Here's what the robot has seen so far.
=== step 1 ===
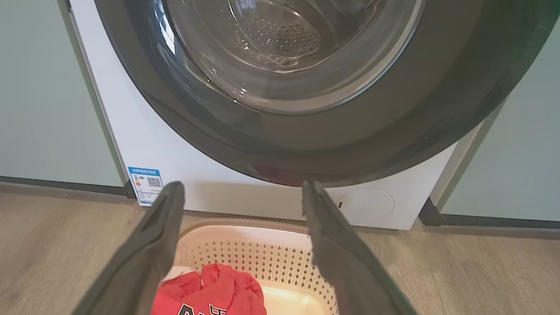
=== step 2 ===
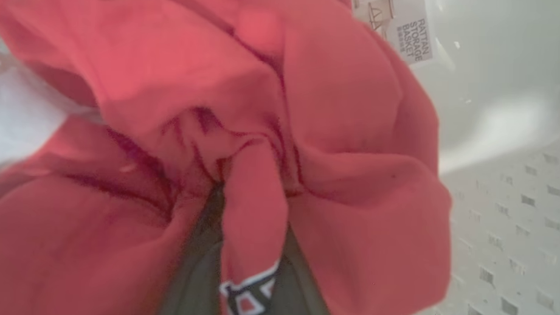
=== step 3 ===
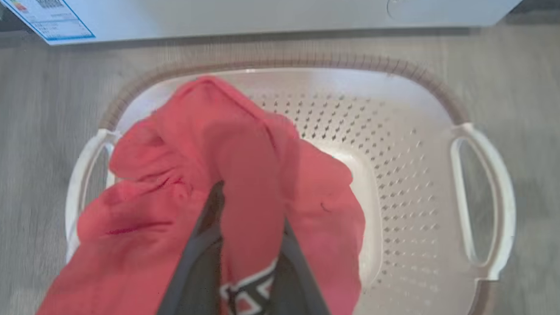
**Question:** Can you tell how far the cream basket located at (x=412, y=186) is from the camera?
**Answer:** 30.1 centimetres

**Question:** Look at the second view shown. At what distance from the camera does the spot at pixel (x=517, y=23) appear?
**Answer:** 15.5 centimetres

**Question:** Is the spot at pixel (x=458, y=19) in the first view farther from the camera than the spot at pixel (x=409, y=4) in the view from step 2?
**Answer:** Yep

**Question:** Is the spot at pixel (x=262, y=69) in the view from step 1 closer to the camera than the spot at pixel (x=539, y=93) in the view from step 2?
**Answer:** Nope

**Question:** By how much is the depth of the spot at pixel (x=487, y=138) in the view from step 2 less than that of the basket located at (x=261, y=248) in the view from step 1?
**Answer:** 33.8 centimetres

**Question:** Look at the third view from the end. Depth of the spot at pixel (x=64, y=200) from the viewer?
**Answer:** 70.8 centimetres

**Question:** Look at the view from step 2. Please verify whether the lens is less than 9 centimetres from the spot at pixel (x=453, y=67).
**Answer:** Nope

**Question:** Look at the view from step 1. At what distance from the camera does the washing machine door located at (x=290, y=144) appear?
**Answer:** 47.3 centimetres

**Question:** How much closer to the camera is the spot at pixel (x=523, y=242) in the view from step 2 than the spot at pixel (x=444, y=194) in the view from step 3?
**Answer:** 10.7 centimetres

